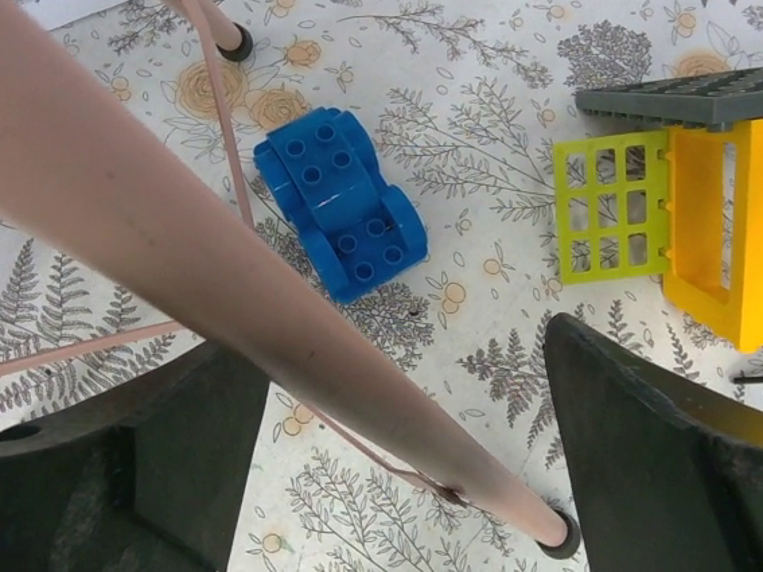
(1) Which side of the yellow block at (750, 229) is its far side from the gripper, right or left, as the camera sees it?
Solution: Right
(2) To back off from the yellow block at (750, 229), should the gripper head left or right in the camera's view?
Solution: Left
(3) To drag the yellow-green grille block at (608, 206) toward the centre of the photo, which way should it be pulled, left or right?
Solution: Left
